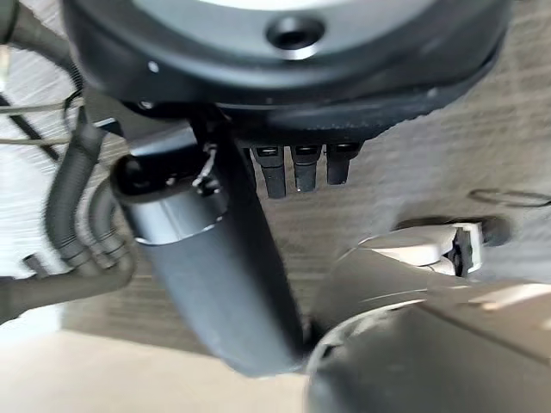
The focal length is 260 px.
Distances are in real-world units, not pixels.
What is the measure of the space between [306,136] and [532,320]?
0.392ft

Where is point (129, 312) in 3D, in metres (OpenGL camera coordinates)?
(-0.518, -0.349, -0.917)

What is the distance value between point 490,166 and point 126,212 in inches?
26.09

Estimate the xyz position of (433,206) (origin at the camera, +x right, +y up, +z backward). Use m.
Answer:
(0.340, 0.019, -0.555)

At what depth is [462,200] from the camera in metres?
0.536

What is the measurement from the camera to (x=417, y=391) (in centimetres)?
9.2

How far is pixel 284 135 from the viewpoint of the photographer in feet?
0.237

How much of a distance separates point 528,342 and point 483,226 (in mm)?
542

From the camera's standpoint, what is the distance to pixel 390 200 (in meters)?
0.586

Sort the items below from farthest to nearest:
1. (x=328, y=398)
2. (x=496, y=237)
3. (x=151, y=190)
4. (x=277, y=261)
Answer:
(x=496, y=237), (x=328, y=398), (x=277, y=261), (x=151, y=190)

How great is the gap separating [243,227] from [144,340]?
1.021 metres

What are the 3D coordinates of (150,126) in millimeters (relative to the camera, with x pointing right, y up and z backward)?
(-27, 19, -56)

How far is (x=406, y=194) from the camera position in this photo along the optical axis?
573 millimetres

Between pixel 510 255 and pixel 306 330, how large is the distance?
23.29 inches

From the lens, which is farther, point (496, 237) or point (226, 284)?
point (496, 237)

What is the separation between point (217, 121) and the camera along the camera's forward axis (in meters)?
0.061

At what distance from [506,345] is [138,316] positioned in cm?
102.9

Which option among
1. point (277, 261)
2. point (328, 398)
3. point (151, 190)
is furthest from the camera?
point (328, 398)

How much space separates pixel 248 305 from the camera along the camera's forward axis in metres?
0.078

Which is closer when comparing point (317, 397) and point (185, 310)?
point (185, 310)

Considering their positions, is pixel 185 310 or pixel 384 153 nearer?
pixel 185 310

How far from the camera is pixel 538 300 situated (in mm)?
116

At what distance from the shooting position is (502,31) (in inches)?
1.91
